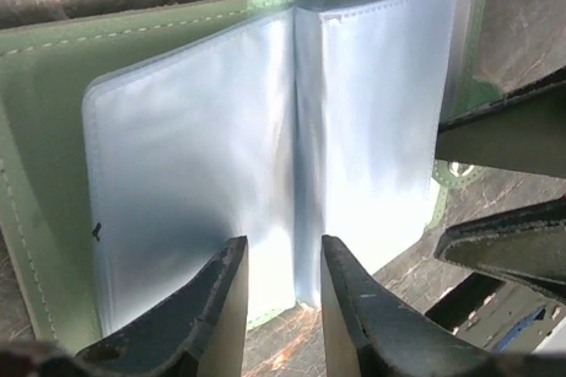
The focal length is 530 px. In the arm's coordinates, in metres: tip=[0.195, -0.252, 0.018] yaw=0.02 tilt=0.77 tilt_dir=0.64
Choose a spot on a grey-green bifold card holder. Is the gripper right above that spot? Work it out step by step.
Grey-green bifold card holder: at (221, 134)
Spot straight below the gripper: (268, 238)
Error right in the image ≈ -0.013 m
Error up in the image ≈ 0.035 m
Image right, in the arm's axes = (cos(yaw), sin(yaw)) = (cos(0.02), sin(0.02)) = (1.000, 0.020)
Image up, in the arm's axes = (-sin(yaw), cos(yaw)) = (-0.020, 1.000)
Move = error right * image right + error up * image up = -0.013 * (1.000, 0.020) + 0.035 * (-0.020, 1.000) = (-0.014, 0.035) m
Target = tip + move = (0.195, -0.252) + (-0.014, 0.035) = (0.181, -0.217) m
Length of the move = sqrt((-0.014)^2 + 0.035^2) = 0.038 m
Lined up (within 0.02 m)? 0.038 >= 0.02, so no
